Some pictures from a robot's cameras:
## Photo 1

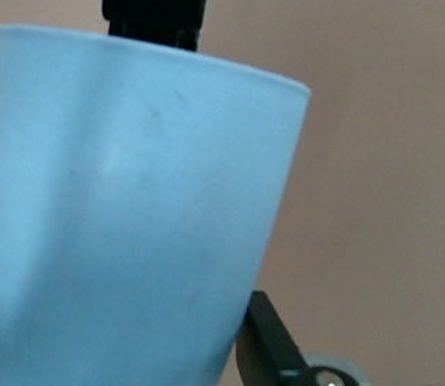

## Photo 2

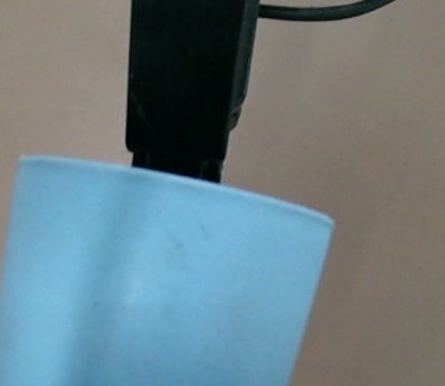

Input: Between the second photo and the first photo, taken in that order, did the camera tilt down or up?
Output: Down.
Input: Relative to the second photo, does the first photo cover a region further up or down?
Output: Down.
